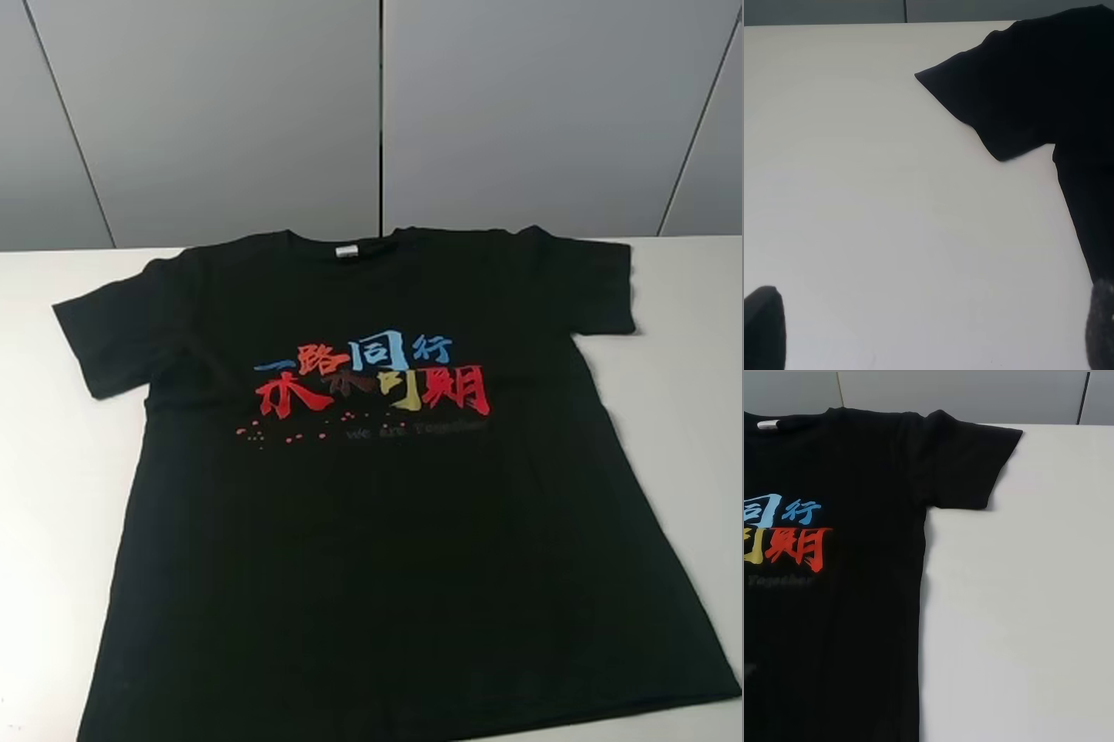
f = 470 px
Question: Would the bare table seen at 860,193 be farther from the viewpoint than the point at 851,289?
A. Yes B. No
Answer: A

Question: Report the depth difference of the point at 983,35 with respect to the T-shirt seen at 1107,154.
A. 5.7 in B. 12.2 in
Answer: A

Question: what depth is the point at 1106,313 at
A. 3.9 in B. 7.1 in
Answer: A

